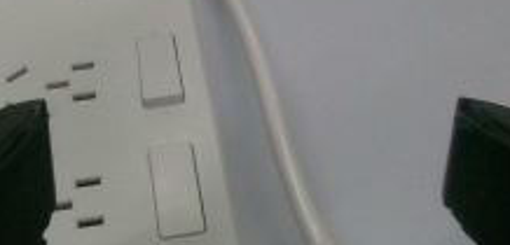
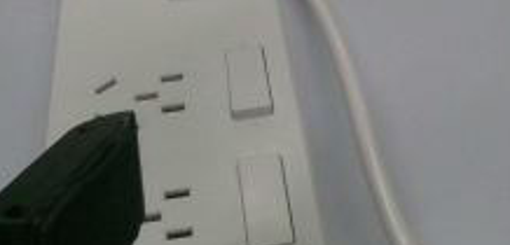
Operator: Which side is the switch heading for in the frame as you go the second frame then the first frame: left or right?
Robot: Left.
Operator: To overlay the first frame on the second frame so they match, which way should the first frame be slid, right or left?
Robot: Right.
